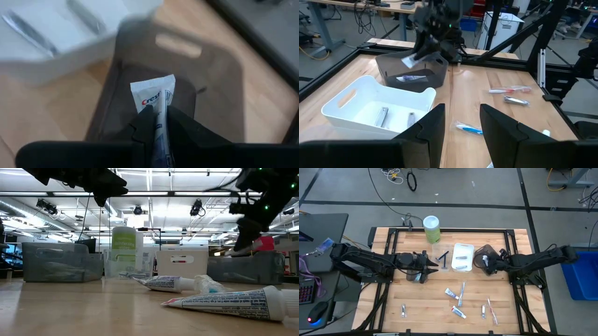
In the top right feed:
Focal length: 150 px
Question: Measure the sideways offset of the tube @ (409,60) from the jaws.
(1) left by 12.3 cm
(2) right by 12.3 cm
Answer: 1

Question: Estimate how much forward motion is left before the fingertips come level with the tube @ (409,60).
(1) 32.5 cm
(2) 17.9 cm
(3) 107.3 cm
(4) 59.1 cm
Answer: 1

